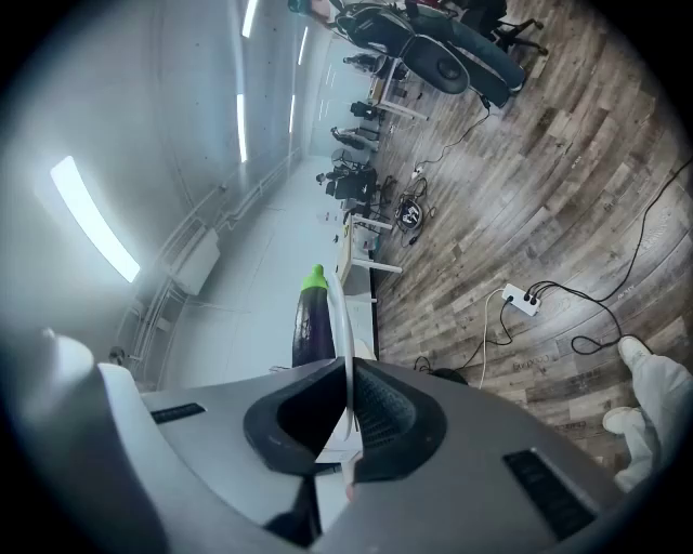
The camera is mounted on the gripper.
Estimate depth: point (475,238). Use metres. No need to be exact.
1.0m
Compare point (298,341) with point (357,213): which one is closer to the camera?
Point (298,341)
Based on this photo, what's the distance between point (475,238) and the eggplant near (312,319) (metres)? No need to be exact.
1.3m
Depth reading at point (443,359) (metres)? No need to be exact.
1.1m
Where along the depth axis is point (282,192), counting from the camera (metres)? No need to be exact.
4.2m
